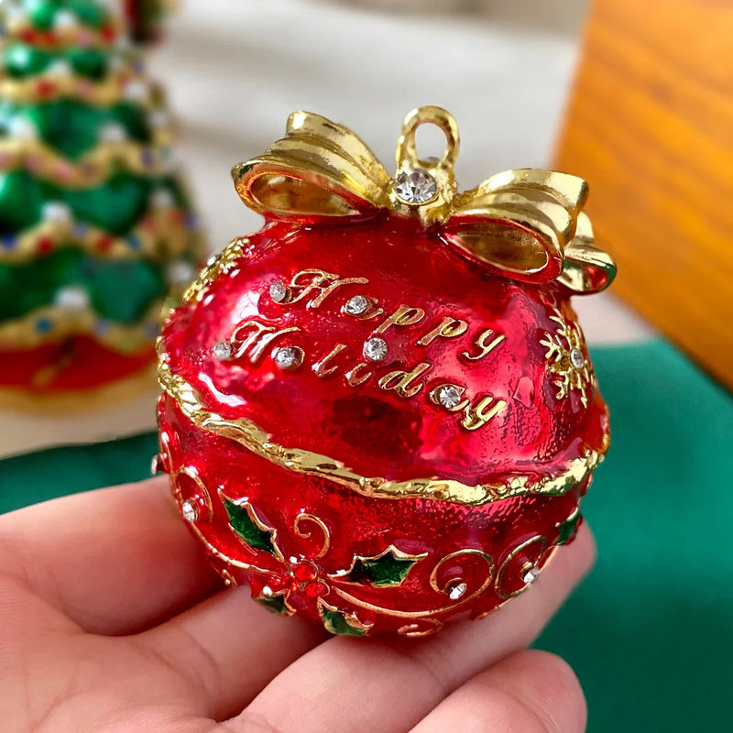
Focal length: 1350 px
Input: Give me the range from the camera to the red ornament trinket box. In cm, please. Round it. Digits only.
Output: 16
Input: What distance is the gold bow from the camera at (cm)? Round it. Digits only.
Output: 16
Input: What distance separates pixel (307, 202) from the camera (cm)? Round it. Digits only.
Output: 17
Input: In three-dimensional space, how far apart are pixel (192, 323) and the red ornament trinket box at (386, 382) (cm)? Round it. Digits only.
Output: 3
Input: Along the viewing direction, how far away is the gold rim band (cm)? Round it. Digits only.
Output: 15
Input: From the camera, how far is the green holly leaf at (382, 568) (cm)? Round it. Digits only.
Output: 16
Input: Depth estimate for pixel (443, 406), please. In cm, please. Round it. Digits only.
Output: 16
